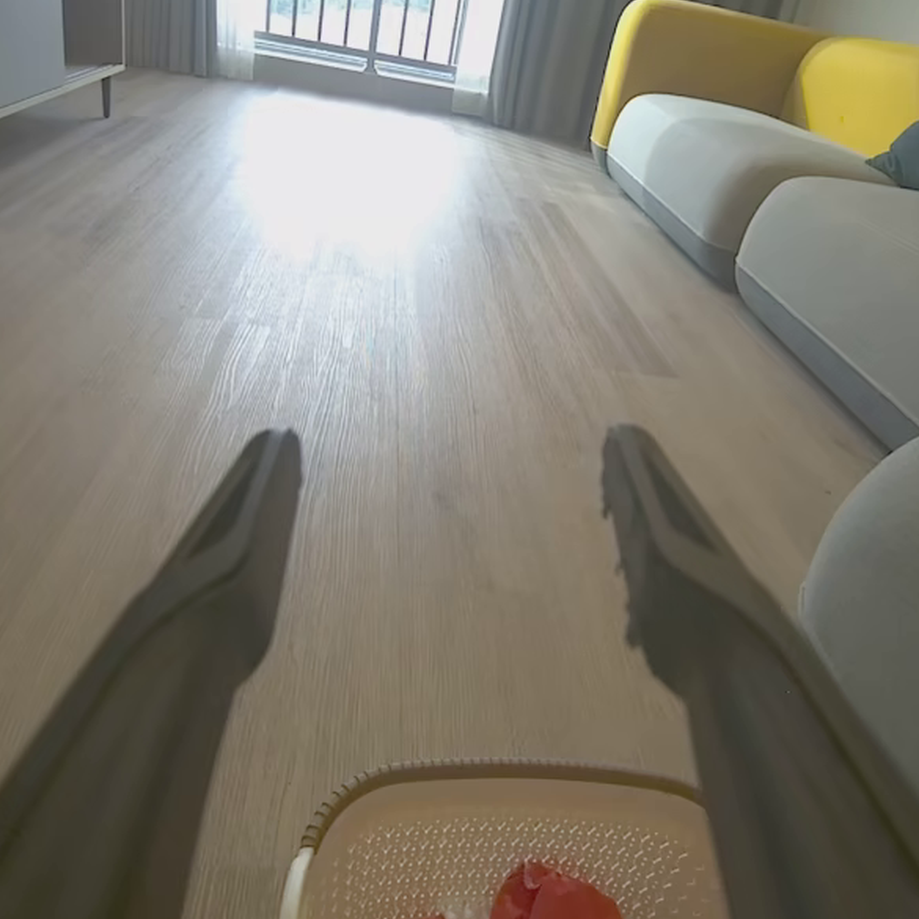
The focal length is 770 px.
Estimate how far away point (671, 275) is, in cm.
196.1
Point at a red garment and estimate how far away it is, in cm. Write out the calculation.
Position in the image: (545, 904)
Edge pixels: (495, 904), (615, 904)
Span in the image = 615 - 495 = 120 px
True span ≈ 8.0 cm
Depth = focal length × true span / span in the image = 770 × 8.0 / 120 = 51.3 cm
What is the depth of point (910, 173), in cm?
179.9
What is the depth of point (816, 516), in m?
1.106
